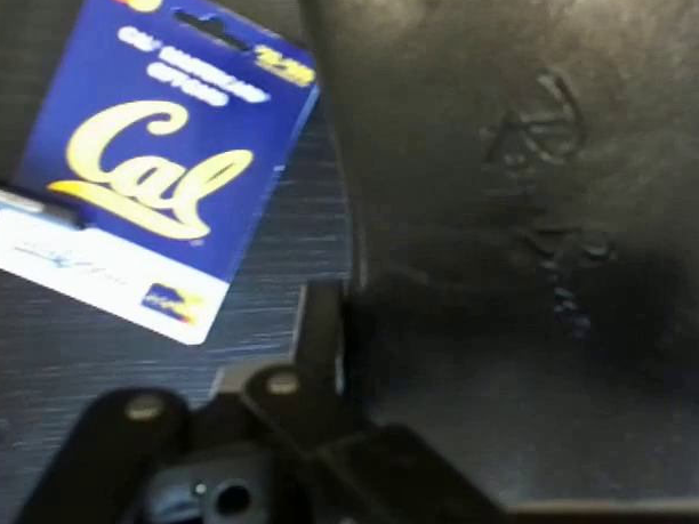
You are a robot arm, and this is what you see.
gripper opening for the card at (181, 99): 9 cm
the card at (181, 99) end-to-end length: 13 cm
